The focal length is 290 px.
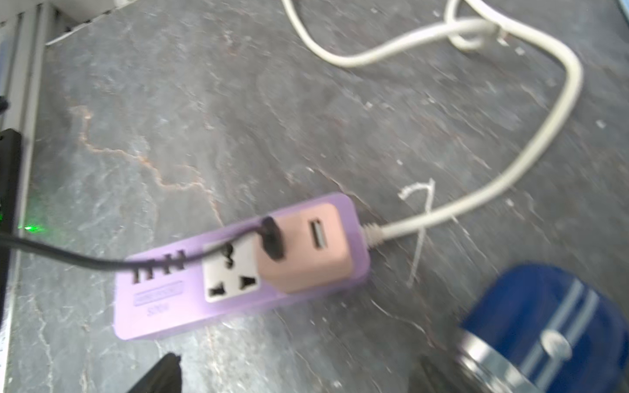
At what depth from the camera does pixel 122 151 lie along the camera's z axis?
260 mm

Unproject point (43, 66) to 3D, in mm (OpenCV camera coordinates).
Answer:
(-321, -144, 330)

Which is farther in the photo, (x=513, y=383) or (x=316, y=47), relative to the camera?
(x=316, y=47)

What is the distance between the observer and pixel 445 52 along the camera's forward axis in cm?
24.2

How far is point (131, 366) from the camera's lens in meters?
0.188

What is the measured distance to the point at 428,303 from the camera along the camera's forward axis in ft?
0.577

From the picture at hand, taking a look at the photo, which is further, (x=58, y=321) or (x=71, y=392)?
(x=58, y=321)

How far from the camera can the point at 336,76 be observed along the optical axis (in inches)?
9.91

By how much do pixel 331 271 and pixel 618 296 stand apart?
0.518 ft

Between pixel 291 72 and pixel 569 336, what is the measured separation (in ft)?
0.805

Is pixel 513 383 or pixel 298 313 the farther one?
pixel 298 313

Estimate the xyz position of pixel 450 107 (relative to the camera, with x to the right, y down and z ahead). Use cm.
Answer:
(9.9, -6.1, 22.2)

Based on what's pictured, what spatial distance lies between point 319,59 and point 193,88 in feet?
0.402

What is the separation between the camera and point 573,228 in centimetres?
17.9

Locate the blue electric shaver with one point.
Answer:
(543, 344)

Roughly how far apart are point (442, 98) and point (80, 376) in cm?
31.7

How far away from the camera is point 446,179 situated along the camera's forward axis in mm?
202

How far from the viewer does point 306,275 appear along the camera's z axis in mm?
133
